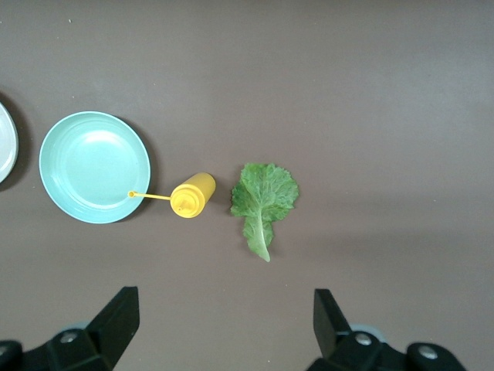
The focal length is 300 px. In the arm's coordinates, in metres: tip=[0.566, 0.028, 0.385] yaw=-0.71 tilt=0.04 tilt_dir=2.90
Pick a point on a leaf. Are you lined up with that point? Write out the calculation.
Leaf: pixel (264, 197)
Spot straight below the gripper: (248, 192)
Offset right in the picture ≈ 0.028 m
Offset up in the picture ≈ -0.009 m
Picture right, in the arm's axes = (cos(yaw), sin(yaw)) = (cos(-0.71), sin(-0.71)) = (0.758, -0.652)
Picture up, in the arm's axes = (-sin(yaw), cos(yaw)) = (0.652, 0.758)
Move = offset right * picture right + offset up * picture up = 0.028 * (0.758, -0.652) + (-0.009) * (0.652, 0.758) = (0.015, -0.025) m
Target = tip + move = (0.566, 0.028) + (0.015, -0.025) = (0.581, 0.003) m
Distance to move = sqrt(0.015^2 + (-0.025)^2) = 0.029 m
Lined up (within 0.02 m)? 0.029 >= 0.02, so no
